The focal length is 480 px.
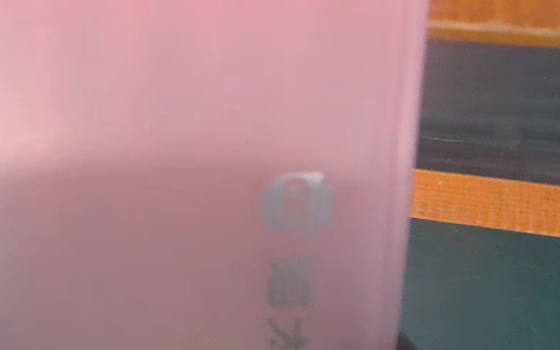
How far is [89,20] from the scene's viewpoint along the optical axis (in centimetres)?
6.2

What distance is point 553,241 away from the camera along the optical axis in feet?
0.884

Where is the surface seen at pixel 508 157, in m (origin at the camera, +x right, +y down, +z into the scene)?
(0.099, -0.010, 0.257)

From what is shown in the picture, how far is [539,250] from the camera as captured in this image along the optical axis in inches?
10.57

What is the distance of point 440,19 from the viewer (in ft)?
0.305

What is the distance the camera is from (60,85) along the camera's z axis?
0.207 ft

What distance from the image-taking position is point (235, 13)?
0.067 metres

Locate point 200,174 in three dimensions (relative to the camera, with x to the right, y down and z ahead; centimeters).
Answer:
(-1.2, 0.0, 7.2)

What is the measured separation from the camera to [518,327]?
0.267m

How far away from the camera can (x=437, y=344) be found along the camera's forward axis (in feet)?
0.857

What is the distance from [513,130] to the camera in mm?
258

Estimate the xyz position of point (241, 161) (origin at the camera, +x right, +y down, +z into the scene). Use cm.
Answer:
(-0.6, -0.2, 7.4)

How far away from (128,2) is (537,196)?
21.9cm
